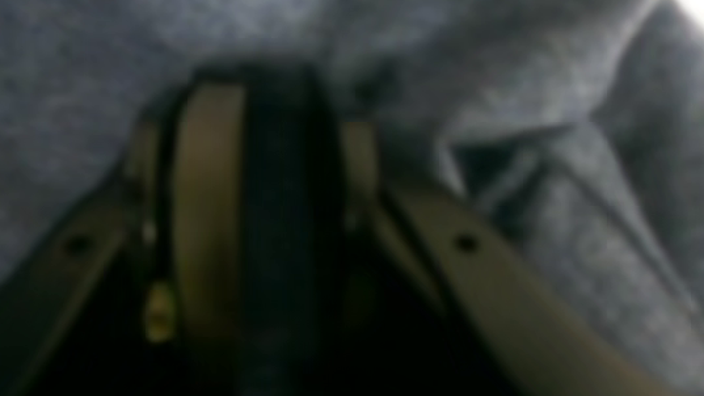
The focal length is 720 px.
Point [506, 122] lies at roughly 10.5cm from the camera.
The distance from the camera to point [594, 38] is 10.3cm.
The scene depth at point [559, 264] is 10.5cm.
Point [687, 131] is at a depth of 11.4cm.
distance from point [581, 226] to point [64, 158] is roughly 7.8cm
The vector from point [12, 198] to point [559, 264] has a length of 8.3cm.
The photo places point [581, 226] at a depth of 10.6cm.
